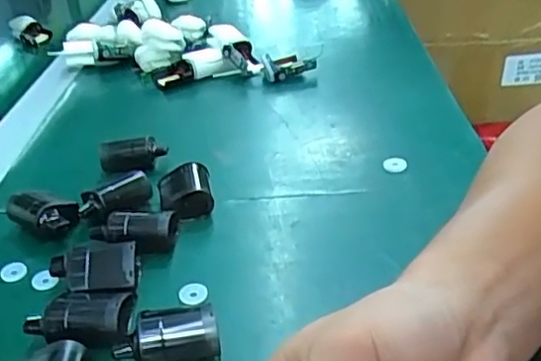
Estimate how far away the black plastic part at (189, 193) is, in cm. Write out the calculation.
Edges: (188, 161), (187, 219)
True span ~ 4.2 cm
Span in pixels = sqrt((188 - 187)**2 + (219 - 161)**2) = 58 px
Focal length ~ 620 px
Distance = focal length * true span / span in pixels = 620 * 4.2 / 58 = 44.9 cm
